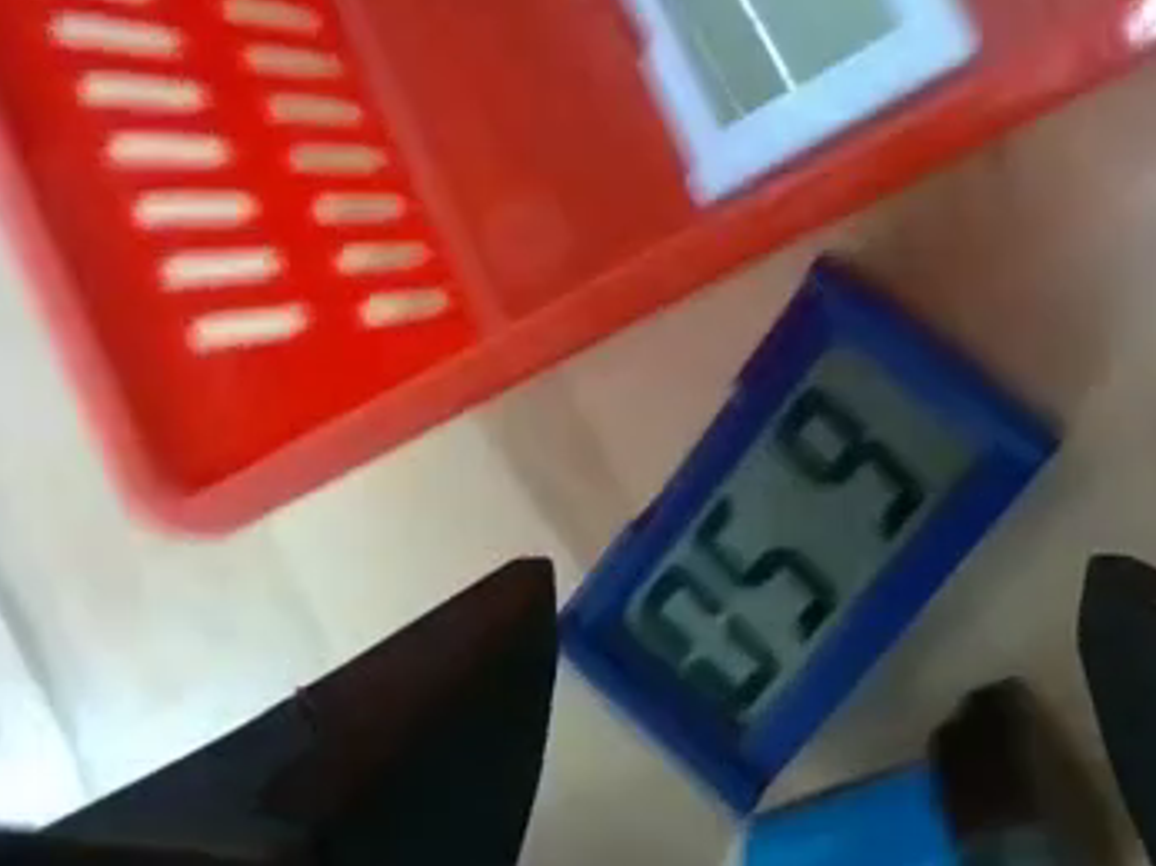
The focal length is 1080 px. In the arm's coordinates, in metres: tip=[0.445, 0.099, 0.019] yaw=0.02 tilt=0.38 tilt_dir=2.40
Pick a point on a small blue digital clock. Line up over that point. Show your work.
Small blue digital clock: pixel (867, 454)
Where the gripper would land: (854, 560)
Offset right in the image ≈ 0.001 m
Offset up in the image ≈ 0.013 m
Image right, in the arm's axes = (cos(yaw), sin(yaw)) = (cos(0.02), sin(0.02)) = (1.000, 0.020)
Image up, in the arm's axes = (-sin(yaw), cos(yaw)) = (-0.020, 1.000)
Move = offset right × image right + offset up × image up = 0.001 × (1.000, 0.020) + 0.013 × (-0.020, 1.000) = (0.001, 0.013) m
Goal = tip + move = (0.445, 0.099) + (0.001, 0.013) = (0.446, 0.112) m
Length of the move = √(0.001² + 0.013²) = 0.013 m
Lined up to begin with (within 0.02 m)? 0.013 < 0.02, so yes
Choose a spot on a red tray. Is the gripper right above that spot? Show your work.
Red tray: pixel (274, 34)
Where the gripper would land: (854, 560)
Offset right in the image ≈ -0.073 m
Offset up in the image ≈ 0.064 m
Image right, in the arm's axes = (cos(yaw), sin(yaw)) = (cos(0.02), sin(0.02)) = (1.000, 0.020)
Image up, in the arm's axes = (-sin(yaw), cos(yaw)) = (-0.020, 1.000)
Move = offset right × image right + offset up × image up = -0.073 × (1.000, 0.020) + 0.064 × (-0.020, 1.000) = (-0.074, 0.063) m
Goal = tip + move = (0.445, 0.099) + (-0.074, 0.063) = (0.371, 0.162) m
Length of the move = √((-0.074)² + 0.063²) = 0.097 m
Lined up (within 0.02 m)? 0.097 ≥ 0.02, so no
